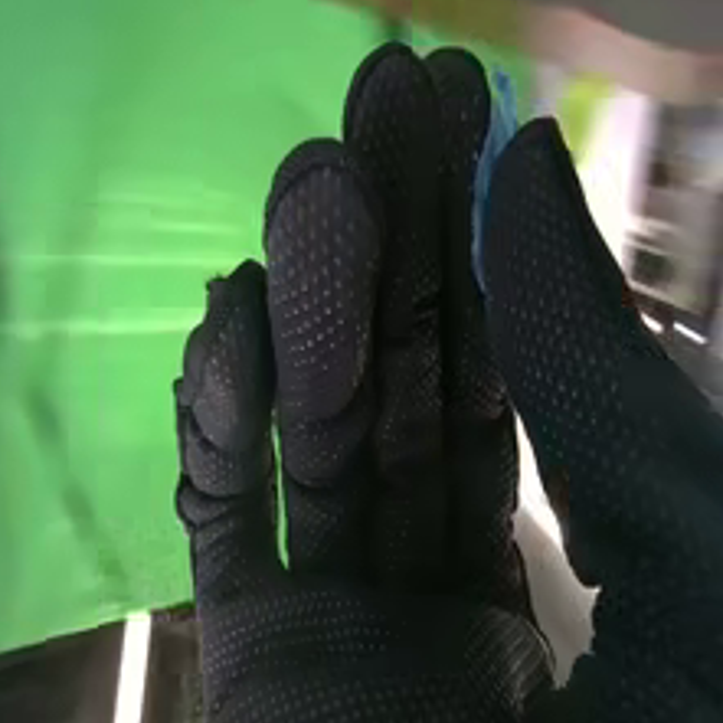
The distance between the lens and the point at x=21, y=279 is ninety-six centimetres.
From the point at x=67, y=273 to the point at x=73, y=76 it is twenty-nine centimetres.
The point at x=67, y=273 is at a depth of one hundred centimetres.
The point at x=73, y=76 is at a depth of ninety-four centimetres.
A string stretched from the point at x=188, y=53 to the point at x=263, y=44 would measure twenty-one centimetres.
The distance from the camera to the point at x=263, y=44 comes out to one hundred nine centimetres.
From where the picture was taken, the point at x=93, y=577 is about one hundred sixteen centimetres away.
The segment joining the point at x=21, y=279 and the point at x=93, y=577 has a length of fifty-four centimetres.
